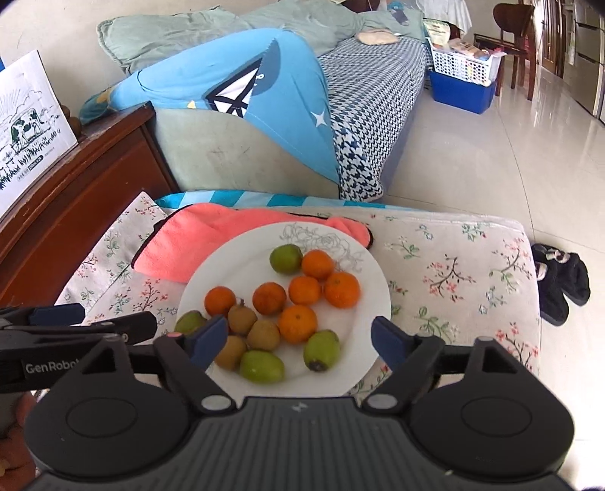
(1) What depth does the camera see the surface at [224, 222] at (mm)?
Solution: Looks like 347 mm.
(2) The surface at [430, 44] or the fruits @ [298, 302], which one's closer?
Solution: The fruits @ [298, 302] sits closer.
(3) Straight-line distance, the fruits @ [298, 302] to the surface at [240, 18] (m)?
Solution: It's about 1.081 m.
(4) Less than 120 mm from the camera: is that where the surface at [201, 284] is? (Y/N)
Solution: N
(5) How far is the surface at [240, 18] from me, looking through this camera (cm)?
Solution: Approximately 76.2 cm.
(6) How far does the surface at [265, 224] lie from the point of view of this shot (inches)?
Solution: It's about 13.0 in away.
